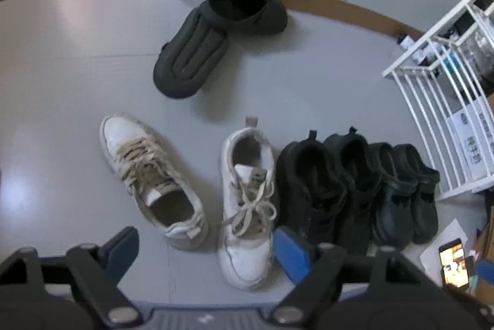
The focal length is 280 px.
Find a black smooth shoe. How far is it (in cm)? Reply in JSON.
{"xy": [355, 167], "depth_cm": 55.7}
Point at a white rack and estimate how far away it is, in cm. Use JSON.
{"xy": [443, 86], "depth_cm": 75.3}
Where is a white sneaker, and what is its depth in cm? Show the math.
Location: (150, 188)
Opposite edges: (133, 195), (173, 166)
Span in the image = sqrt((173 - 133)^2 + (195 - 166)^2) = 49 px
True span ≈ 7.9 cm
Depth = focal length * true span / span in the image = 280 * 7.9 / 49 = 45.1 cm
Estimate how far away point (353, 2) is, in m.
0.667
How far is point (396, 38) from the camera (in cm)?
78.9
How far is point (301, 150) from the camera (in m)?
0.490
